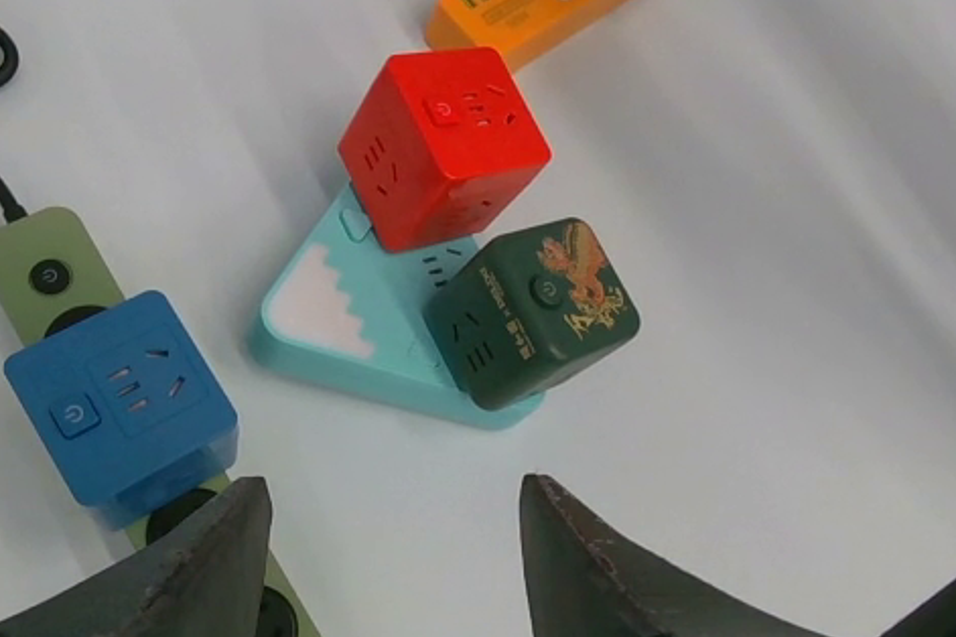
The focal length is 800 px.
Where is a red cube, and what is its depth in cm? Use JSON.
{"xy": [441, 147], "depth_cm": 31.0}
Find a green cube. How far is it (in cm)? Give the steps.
Location: (536, 309)
Edges: (444, 357), (610, 266)
Apparent span = √((610 - 444)² + (357 - 266)²) = 189 px
Actual span ≈ 7.8 cm
Distance = focal length × actual span / apparent span = 800 × 7.8 / 189 = 33.0 cm
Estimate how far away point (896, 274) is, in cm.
46.2
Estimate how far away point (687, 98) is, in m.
0.466
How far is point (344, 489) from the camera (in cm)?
36.3
